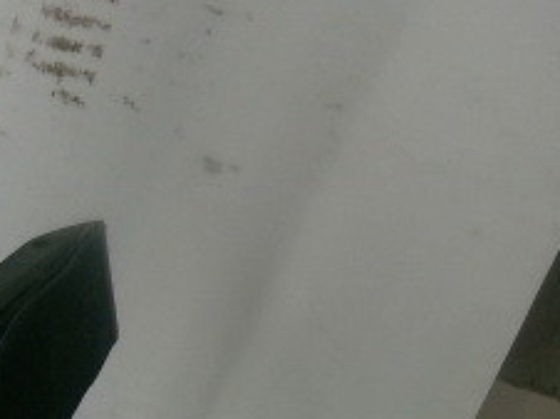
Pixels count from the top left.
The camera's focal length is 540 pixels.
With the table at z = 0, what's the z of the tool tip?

5.1 in

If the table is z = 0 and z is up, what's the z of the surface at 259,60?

0.0 in

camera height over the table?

9.4 in

